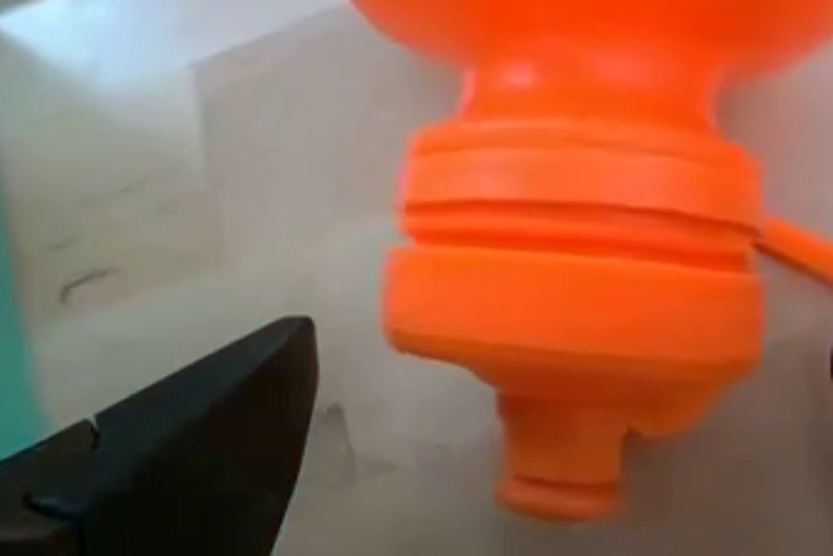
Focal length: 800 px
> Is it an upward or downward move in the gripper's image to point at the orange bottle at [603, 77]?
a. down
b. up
b
